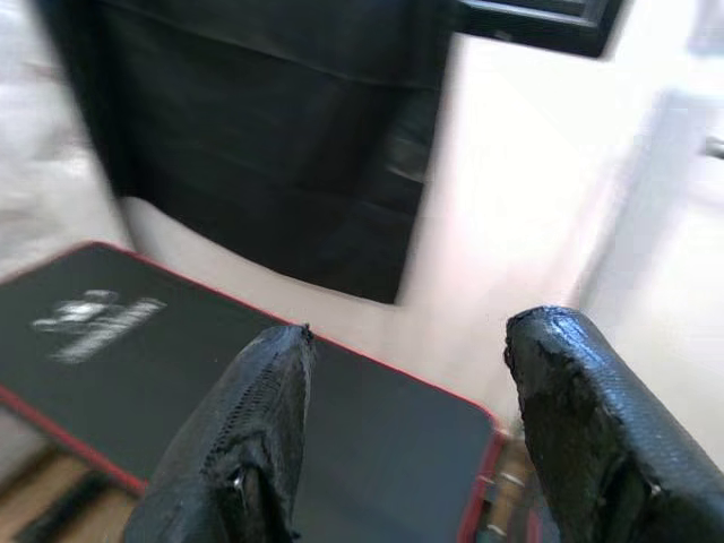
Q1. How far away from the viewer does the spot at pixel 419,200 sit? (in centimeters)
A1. approximately 69.9 centimeters

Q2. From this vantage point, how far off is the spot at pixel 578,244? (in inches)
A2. approximately 26.5 inches

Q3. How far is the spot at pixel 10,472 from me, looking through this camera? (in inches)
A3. approximately 33.2 inches

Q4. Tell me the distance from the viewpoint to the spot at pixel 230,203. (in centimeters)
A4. approximately 86.3 centimeters

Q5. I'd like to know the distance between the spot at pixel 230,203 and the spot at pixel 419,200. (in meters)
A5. approximately 0.374 meters

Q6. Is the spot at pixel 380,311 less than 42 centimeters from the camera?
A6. no

